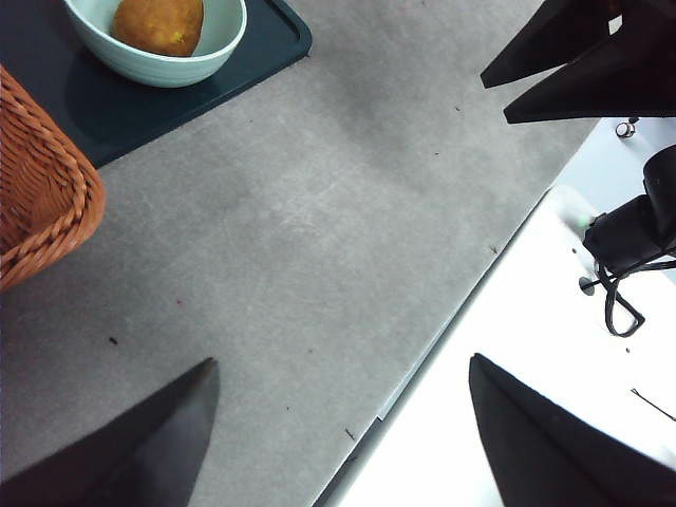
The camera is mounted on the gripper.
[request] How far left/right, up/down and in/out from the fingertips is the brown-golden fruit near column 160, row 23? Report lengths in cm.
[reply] 12.8 to the left, then 10.3 up, then 25.8 forward
